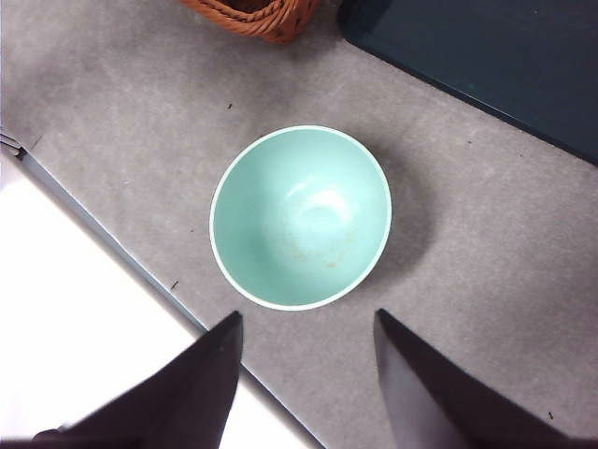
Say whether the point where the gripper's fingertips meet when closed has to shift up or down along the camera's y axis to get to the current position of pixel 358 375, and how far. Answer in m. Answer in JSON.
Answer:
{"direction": "down", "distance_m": 0.073}

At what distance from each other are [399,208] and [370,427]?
150mm

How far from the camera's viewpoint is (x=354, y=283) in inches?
9.73

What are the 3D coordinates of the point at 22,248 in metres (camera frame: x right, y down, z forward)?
(-0.265, 0.023, 0.395)

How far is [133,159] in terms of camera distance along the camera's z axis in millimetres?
383

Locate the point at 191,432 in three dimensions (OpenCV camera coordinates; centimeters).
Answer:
(-2.3, 4.1, 8.3)

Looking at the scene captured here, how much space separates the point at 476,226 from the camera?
0.286 metres

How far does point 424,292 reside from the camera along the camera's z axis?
0.286m

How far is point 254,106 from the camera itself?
0.360 m

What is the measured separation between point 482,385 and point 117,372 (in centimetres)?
32.7

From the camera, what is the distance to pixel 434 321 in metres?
0.280

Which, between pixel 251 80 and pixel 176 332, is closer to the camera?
pixel 176 332

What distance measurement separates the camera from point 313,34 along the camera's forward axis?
14.16 inches

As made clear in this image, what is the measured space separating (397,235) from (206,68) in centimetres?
23.0

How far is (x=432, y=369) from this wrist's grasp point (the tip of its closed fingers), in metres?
0.044

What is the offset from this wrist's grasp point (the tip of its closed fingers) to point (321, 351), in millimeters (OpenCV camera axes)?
(10, 60, 173)

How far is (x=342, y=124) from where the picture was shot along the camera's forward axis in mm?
333

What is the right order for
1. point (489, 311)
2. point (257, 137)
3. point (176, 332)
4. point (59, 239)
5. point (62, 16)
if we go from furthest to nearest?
point (62, 16)
point (59, 239)
point (257, 137)
point (176, 332)
point (489, 311)

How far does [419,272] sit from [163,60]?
0.304m

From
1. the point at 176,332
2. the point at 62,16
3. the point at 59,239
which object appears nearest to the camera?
the point at 176,332

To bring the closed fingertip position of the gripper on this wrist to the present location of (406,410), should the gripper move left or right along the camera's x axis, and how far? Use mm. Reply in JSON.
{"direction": "right", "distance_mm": 21}

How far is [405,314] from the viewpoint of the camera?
28.6cm

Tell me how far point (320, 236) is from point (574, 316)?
169 mm

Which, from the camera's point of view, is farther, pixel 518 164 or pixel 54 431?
pixel 54 431

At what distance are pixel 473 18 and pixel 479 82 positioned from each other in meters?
0.054

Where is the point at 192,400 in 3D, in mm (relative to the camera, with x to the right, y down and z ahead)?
(-22, 35, 83)

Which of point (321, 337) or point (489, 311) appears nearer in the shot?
point (489, 311)
